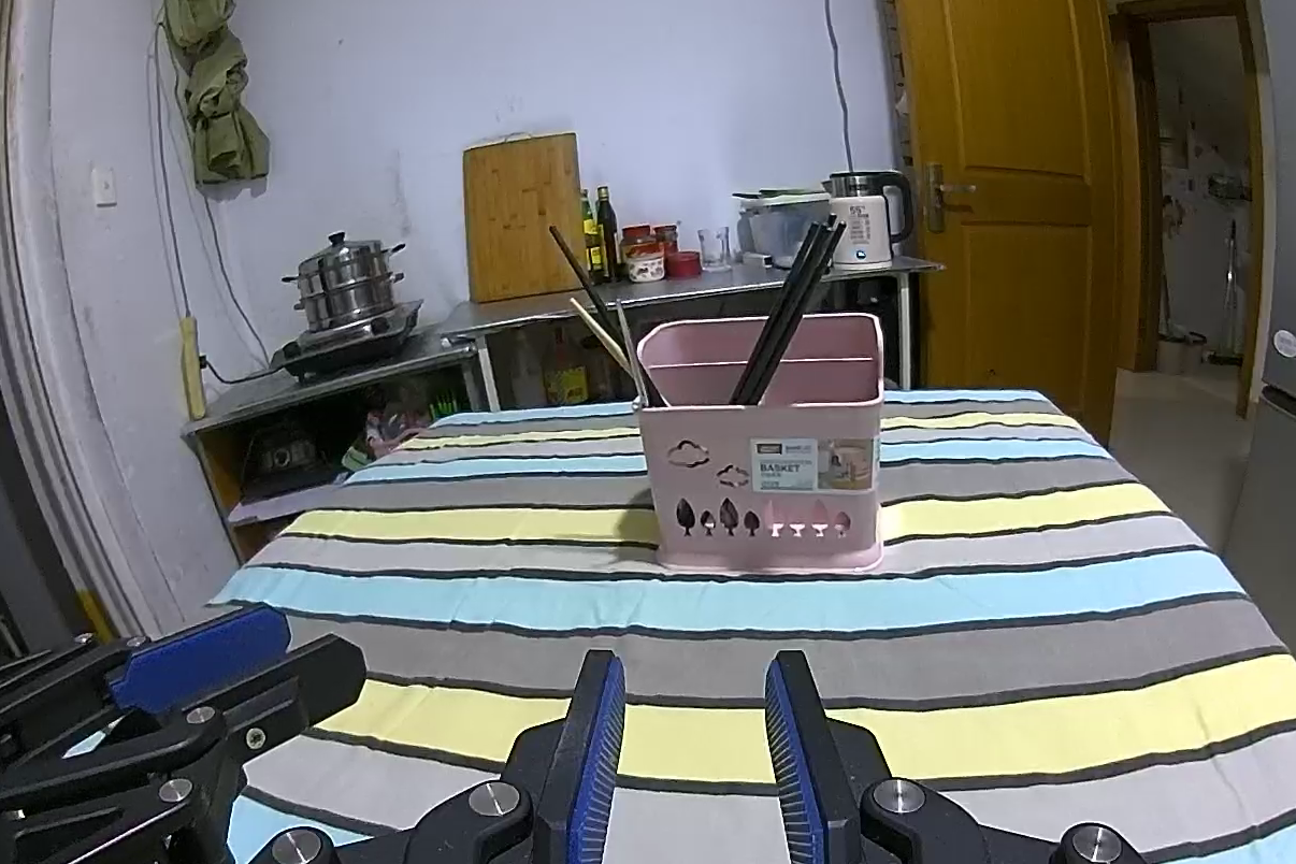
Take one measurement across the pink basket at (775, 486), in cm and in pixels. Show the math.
Actual size: about 13.9 cm
Edge pixels: (643, 444), (878, 441)
Apparent size = sqrt((878 - 643)^2 + (444 - 441)^2) = 235 px
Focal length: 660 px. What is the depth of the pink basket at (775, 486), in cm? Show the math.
Depth = focal length * actual size / apparent size = 660 * 13.9 / 235 = 39.0 cm
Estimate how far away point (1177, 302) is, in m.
2.807
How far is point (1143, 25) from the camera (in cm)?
206.6
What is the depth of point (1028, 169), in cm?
153.2
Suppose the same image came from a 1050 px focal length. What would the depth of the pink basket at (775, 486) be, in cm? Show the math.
Depth = focal length * actual size / apparent size = 1050 * 13.9 / 235 = 62.1 cm
